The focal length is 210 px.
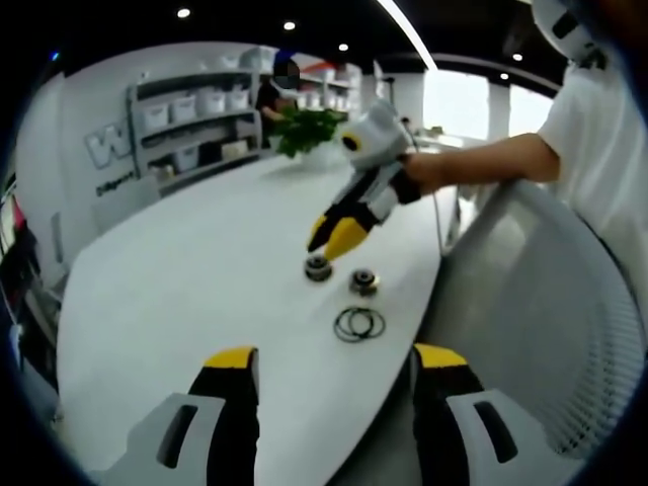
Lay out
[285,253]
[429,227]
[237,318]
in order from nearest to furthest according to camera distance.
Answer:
[237,318]
[285,253]
[429,227]

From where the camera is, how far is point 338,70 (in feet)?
10.364

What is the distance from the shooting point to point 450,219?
0.470m

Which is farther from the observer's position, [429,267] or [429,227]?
[429,227]

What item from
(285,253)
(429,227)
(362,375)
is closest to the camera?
(362,375)

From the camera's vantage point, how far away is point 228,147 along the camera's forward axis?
2.116 metres

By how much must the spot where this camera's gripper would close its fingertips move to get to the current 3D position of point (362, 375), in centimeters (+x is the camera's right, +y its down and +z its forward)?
(3.0, 6.9, 7.6)

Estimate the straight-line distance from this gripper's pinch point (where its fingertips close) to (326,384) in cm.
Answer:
10.2

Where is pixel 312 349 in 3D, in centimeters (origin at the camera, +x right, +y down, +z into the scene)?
(-1.9, 11.1, 22.0)

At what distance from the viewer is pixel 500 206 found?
23.7 cm

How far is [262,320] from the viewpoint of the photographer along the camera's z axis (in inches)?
10.05

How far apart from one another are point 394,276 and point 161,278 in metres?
0.428

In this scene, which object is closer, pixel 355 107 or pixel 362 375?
pixel 362 375

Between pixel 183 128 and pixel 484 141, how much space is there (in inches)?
215.03

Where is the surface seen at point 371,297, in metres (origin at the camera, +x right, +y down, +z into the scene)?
(0.056, 0.064, 0.283)

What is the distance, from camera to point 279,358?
21.0cm

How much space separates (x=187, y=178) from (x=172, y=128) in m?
0.732

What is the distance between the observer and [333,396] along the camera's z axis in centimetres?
17.3

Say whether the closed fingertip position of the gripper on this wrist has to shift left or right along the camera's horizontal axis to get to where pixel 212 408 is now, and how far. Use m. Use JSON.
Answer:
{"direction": "left", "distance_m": 0.043}

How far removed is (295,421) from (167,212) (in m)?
0.832

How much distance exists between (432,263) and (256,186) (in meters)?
0.677

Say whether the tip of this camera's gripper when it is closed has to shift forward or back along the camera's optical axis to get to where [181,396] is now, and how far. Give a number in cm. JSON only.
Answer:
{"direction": "back", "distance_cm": 6.3}

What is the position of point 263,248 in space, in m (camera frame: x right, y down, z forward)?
(-0.126, -0.002, 0.398)

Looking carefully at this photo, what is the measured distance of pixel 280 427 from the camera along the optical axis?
14.4 cm

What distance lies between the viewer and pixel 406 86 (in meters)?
3.779

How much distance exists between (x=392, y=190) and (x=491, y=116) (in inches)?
209.78

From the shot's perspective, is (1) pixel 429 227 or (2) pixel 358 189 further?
(1) pixel 429 227
